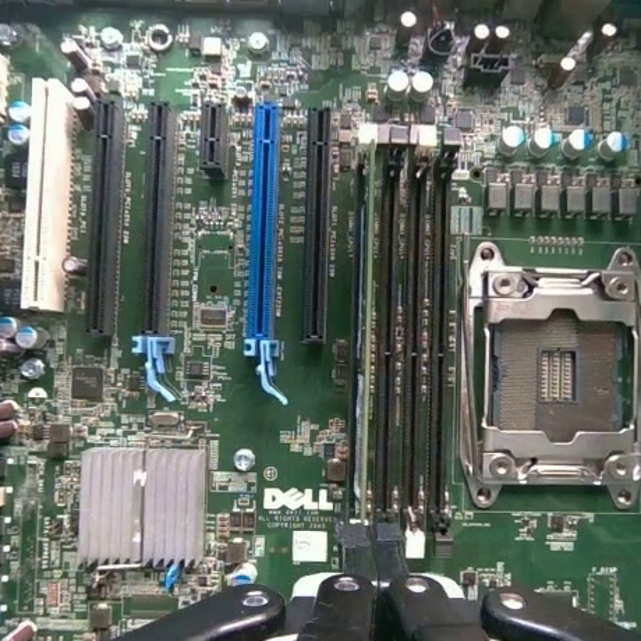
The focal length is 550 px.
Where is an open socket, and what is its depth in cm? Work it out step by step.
Pixel: (560, 364)
Edges: (561, 484), (564, 270)
Apparent span = √((564 - 561)² + (484 - 270)²) = 214 px
True span ≈ 8.3 cm
Depth = focal length · true span / apparent span = 550 · 8.3 / 214 = 21.3 cm
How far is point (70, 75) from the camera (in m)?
0.214
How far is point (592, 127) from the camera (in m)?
0.222
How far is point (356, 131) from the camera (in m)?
0.219
